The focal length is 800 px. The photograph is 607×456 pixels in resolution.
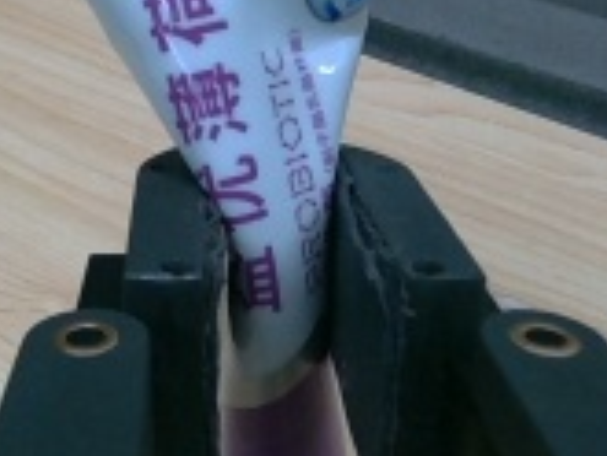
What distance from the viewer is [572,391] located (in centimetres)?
6.8

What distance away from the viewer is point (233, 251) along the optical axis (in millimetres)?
90

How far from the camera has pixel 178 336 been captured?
76mm

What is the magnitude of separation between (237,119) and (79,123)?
241mm

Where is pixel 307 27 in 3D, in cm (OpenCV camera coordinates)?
(0.0, -2.1, 8.5)

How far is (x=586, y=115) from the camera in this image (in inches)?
50.83

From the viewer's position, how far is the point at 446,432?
0.269 ft

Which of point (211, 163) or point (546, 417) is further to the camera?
point (211, 163)

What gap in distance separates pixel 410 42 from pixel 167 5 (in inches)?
52.57

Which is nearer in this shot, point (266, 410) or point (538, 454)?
point (538, 454)

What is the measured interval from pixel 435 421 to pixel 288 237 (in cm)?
2.4

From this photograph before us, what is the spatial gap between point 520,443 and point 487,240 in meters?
0.233

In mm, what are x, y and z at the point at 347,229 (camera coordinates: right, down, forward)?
(4, 0, 89)

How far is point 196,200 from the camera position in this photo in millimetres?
89

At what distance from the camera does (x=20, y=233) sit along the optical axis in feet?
0.889

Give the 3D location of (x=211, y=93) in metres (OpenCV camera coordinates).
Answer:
(-0.010, -0.014, 0.083)

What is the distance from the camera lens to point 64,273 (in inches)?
10.33

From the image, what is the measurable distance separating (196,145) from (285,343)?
0.084ft

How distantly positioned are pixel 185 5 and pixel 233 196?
0.021m

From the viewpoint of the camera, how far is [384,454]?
83 mm
